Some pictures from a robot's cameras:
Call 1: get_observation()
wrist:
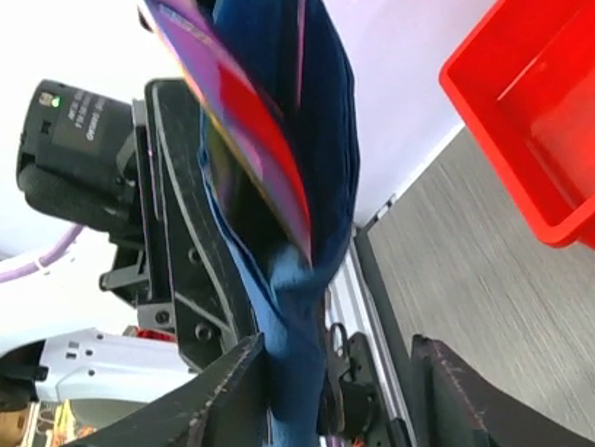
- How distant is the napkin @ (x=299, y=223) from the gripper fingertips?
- 0.050 m
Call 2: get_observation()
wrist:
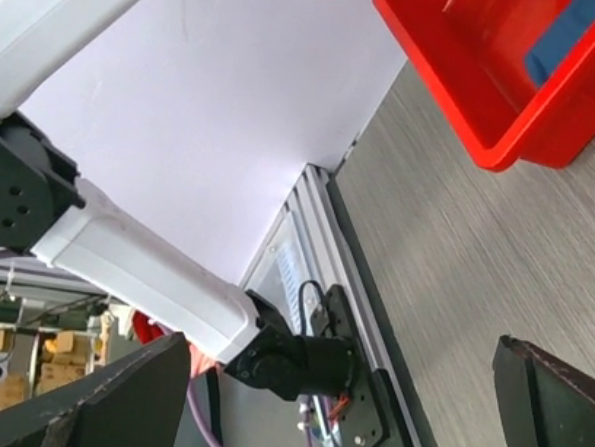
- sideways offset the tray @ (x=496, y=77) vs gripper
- right: 0.128 m
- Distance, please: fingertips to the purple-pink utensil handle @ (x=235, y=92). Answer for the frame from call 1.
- 0.074 m
